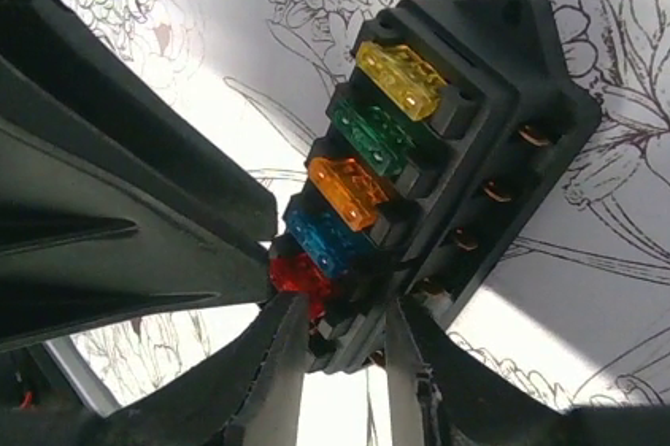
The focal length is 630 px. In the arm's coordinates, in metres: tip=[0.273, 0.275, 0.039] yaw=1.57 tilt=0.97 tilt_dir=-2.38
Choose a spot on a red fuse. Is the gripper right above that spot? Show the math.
Red fuse: at (294, 273)
Where the gripper would land: (334, 304)
Offset right in the picture: about -0.010 m
Offset up in the picture: about 0.006 m
Picture right, in the arm's axes = (cos(yaw), sin(yaw)) = (cos(1.57), sin(1.57)) = (0.001, 1.000)
Picture up, in the arm's axes = (-sin(yaw), cos(yaw)) = (-1.000, 0.001)
Move = offset right * picture right + offset up * picture up = -0.010 * (0.001, 1.000) + 0.006 * (-1.000, 0.001) = (-0.006, -0.010) m
Target = tip + move = (0.273, 0.275) + (-0.006, -0.010) = (0.267, 0.265) m
Length of the move = sqrt((-0.006)^2 + (-0.010)^2) = 0.012 m
Lined up (within 0.02 m)? 0.012 < 0.02, so yes
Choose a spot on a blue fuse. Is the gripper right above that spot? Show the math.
Blue fuse: at (323, 234)
Where the gripper would land: (334, 304)
Offset right in the picture: about -0.001 m
Offset up in the picture: about 0.017 m
Picture right, in the arm's axes = (cos(yaw), sin(yaw)) = (cos(1.57), sin(1.57)) = (0.001, 1.000)
Picture up, in the arm's axes = (-sin(yaw), cos(yaw)) = (-1.000, 0.001)
Move = offset right * picture right + offset up * picture up = -0.001 * (0.001, 1.000) + 0.017 * (-1.000, 0.001) = (-0.017, -0.001) m
Target = tip + move = (0.273, 0.275) + (-0.017, -0.001) = (0.256, 0.274) m
Length of the move = sqrt((-0.017)^2 + (-0.001)^2) = 0.017 m
Lined up (within 0.02 m)? 0.017 < 0.02, so yes
